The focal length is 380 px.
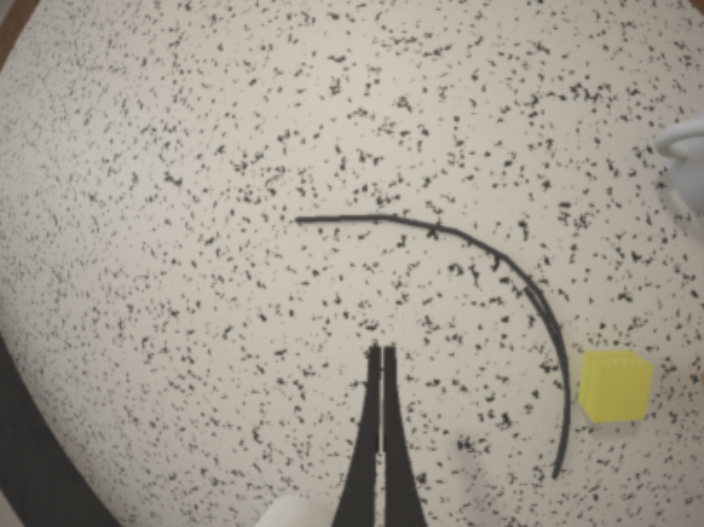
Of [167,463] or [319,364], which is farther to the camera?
[167,463]

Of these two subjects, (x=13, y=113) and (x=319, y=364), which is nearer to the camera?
(x=319, y=364)

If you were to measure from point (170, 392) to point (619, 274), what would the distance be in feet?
1.268

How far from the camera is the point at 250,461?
299 millimetres

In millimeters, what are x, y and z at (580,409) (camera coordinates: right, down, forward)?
(163, 105, 225)

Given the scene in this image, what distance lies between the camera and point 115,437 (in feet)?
1.151

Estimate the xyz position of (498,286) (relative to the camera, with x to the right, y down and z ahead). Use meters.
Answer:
(0.097, 0.015, 0.239)

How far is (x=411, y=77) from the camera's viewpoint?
248 mm

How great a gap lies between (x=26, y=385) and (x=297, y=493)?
0.464m

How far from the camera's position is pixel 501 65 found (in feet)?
0.755

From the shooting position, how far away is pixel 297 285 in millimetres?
277

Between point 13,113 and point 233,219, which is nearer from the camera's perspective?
point 233,219

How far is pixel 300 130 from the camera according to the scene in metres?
0.271

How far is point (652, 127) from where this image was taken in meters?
0.201

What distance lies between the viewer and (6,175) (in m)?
0.405

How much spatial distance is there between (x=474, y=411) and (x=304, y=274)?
15.7 cm

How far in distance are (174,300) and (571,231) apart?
31.8 cm
